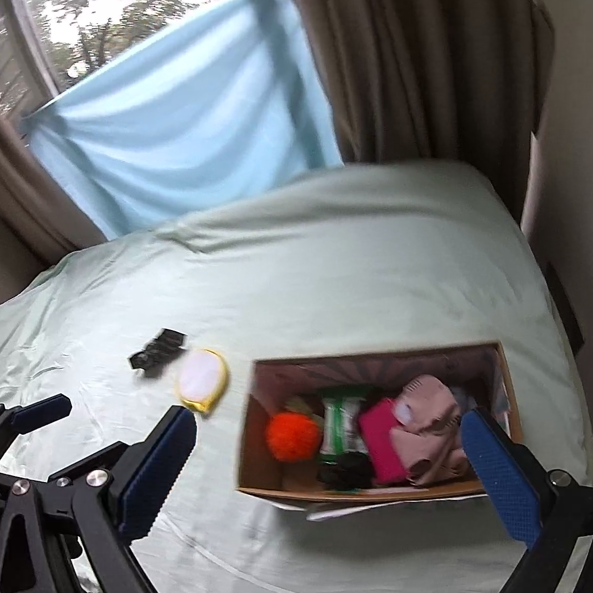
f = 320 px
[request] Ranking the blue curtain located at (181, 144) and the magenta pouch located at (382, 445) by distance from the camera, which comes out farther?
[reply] The blue curtain
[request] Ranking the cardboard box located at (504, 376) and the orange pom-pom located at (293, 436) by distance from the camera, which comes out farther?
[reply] The orange pom-pom
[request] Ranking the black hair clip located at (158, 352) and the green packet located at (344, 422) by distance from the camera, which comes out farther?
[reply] The black hair clip
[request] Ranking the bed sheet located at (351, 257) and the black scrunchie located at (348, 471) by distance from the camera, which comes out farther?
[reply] The bed sheet
